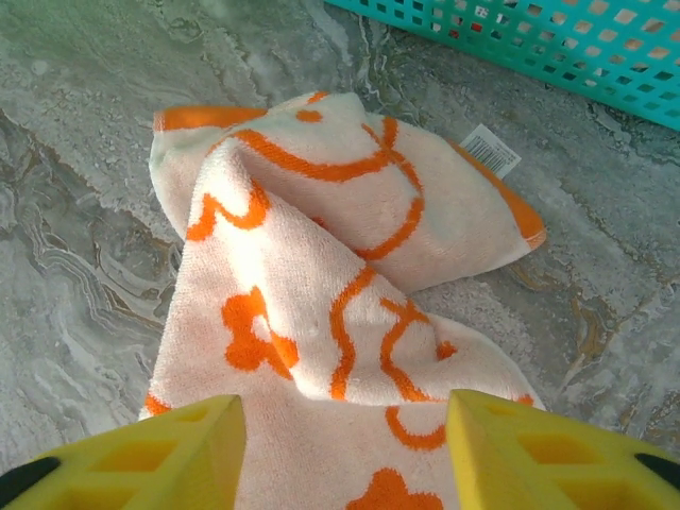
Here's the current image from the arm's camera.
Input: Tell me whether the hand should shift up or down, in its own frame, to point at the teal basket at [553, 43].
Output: up
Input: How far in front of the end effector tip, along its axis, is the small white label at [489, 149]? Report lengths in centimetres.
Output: 16.2
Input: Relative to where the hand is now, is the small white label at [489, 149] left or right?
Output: right
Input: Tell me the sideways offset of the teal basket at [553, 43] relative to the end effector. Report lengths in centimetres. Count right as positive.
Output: 9.8
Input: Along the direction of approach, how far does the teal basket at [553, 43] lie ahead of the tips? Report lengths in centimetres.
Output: 14.5
